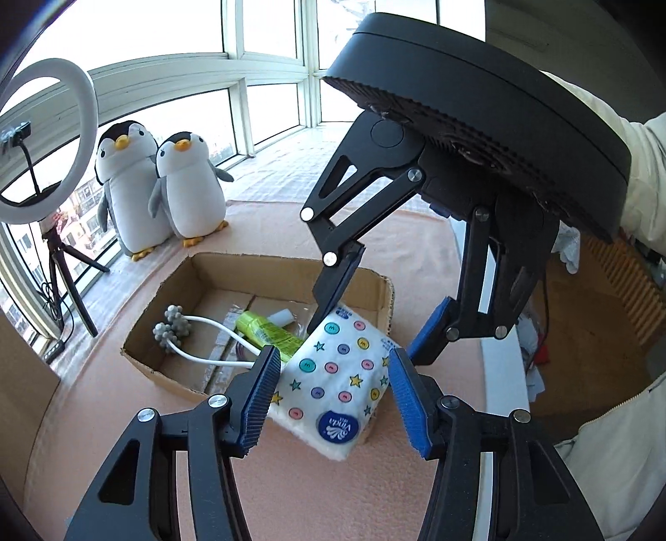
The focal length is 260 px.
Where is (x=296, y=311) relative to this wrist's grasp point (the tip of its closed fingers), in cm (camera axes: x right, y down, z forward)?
(-4.0, -0.3, 16.6)

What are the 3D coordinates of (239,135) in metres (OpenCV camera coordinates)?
(-0.350, -0.569, 0.819)

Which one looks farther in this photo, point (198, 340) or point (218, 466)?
point (198, 340)

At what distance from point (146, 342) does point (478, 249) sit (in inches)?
11.66

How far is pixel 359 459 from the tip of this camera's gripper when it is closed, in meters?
0.127

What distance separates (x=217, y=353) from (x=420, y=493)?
0.806 feet

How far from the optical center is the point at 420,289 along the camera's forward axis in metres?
0.326

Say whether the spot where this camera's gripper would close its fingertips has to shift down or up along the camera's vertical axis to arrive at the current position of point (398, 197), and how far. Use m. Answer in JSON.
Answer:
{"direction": "up", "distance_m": 0.071}

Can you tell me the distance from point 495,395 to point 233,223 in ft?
1.669

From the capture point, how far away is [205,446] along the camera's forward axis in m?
0.054

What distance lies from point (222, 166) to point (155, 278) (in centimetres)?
56.8

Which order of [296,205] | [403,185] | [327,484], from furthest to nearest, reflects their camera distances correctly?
[296,205] > [327,484] > [403,185]

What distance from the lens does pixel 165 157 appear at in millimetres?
324

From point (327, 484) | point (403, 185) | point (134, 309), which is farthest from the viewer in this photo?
point (134, 309)

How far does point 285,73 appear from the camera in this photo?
0.879 metres

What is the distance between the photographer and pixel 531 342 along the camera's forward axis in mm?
637

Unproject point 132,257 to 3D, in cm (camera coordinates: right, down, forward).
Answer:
(-40.8, -5.6, 41.4)

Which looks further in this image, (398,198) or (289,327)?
(289,327)

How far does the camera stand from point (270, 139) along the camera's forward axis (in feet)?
3.311

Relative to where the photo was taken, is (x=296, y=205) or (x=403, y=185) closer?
(x=403, y=185)

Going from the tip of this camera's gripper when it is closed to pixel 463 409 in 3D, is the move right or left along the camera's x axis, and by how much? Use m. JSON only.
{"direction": "right", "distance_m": 0.044}

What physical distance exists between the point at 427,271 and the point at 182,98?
77.3 cm

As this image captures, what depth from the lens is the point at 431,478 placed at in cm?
16.3

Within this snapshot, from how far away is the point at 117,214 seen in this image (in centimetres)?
36.0

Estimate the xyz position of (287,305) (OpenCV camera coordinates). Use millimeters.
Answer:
(-52, 24, 304)

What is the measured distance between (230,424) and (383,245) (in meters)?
0.364

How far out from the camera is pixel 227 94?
680 millimetres
